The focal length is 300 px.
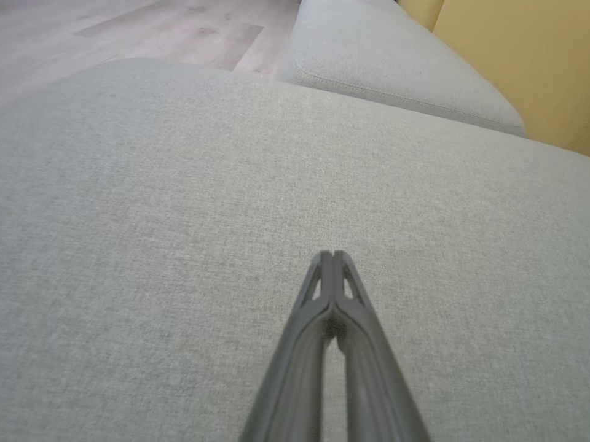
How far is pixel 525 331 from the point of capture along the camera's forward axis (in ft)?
0.549

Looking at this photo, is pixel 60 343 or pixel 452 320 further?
pixel 452 320

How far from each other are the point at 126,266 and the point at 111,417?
7.4 cm

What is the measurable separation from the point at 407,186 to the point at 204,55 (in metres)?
1.568

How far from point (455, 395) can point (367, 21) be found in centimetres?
105.8

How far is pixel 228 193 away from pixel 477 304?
183 mm

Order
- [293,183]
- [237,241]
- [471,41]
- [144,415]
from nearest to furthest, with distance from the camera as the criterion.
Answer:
[144,415] < [237,241] < [293,183] < [471,41]

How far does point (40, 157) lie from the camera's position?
229 millimetres

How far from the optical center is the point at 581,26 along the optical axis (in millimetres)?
554

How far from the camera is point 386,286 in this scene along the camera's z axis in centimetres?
17.9

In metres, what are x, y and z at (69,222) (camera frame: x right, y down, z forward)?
(-0.132, 0.001, 0.188)

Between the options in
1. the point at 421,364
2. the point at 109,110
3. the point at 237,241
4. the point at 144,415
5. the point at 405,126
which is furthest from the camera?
the point at 405,126

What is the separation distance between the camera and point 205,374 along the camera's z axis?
0.141m

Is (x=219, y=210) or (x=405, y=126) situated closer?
(x=219, y=210)

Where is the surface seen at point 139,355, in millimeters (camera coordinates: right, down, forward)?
(-72, 62, 144)

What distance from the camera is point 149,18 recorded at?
1.823 m

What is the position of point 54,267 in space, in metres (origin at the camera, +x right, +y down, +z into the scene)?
(-0.126, 0.025, 0.168)

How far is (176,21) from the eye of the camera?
1.879 meters

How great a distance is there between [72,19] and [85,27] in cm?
14.1

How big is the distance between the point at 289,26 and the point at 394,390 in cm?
271.3

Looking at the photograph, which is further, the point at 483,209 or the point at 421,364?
the point at 483,209

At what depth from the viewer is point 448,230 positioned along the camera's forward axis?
218mm

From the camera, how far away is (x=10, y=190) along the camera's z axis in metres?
0.203
